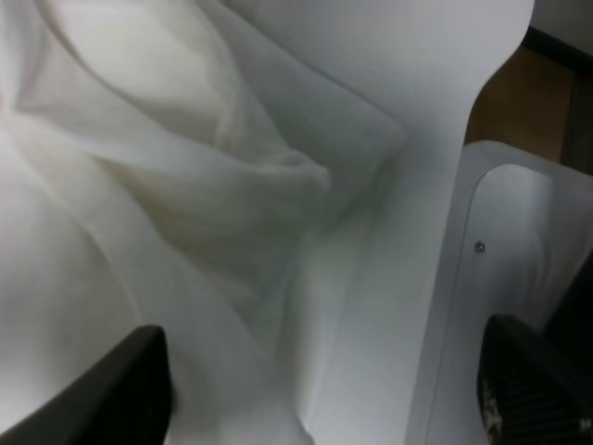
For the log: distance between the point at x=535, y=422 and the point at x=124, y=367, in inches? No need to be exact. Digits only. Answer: 3
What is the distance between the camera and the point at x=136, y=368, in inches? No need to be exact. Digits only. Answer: 4
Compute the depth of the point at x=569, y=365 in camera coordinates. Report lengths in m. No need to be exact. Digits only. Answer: 0.10
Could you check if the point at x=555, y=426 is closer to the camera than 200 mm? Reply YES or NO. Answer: YES
